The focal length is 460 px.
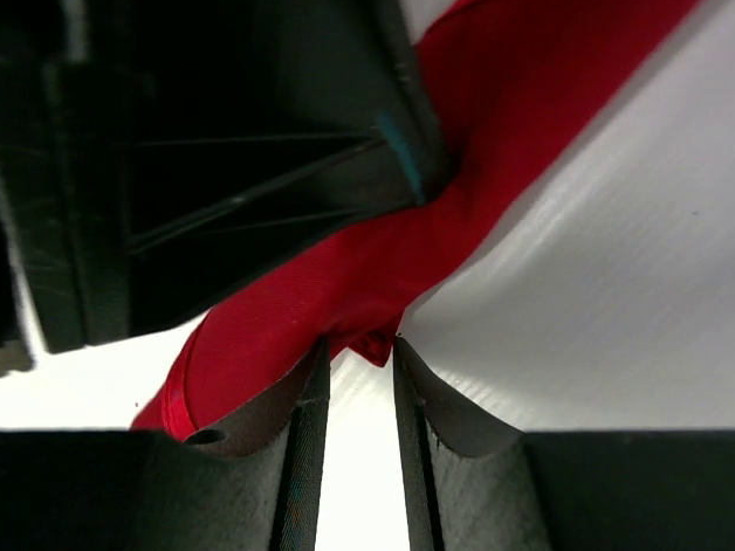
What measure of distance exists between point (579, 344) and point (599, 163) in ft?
0.161

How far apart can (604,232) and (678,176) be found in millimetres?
20

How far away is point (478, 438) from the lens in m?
0.073

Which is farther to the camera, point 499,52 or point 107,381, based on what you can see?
point 107,381

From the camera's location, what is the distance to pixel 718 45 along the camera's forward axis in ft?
0.310

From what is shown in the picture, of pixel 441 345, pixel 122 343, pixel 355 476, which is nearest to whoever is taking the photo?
pixel 441 345

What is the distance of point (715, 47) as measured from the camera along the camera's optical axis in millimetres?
95

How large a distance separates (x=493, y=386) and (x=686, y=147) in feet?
0.265

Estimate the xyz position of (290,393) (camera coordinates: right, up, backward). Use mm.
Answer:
(-16, -25, -98)

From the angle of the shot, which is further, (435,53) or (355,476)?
(355,476)

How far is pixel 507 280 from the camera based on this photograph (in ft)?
0.423

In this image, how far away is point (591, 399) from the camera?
131mm

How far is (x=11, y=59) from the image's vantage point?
30 millimetres

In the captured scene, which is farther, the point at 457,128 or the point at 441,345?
the point at 441,345

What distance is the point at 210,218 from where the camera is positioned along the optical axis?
71 mm

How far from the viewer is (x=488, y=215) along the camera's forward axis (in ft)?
0.394

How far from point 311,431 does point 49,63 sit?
0.082 metres

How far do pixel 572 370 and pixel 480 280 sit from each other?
3.6 centimetres

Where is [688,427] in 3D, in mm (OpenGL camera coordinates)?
(85, -40, -122)

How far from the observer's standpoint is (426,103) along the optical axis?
78 mm

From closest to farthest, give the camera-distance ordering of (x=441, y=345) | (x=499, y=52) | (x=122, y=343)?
1. (x=499, y=52)
2. (x=441, y=345)
3. (x=122, y=343)

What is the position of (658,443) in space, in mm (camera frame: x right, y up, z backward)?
(22, -12, -34)

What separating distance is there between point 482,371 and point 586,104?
7.9 centimetres
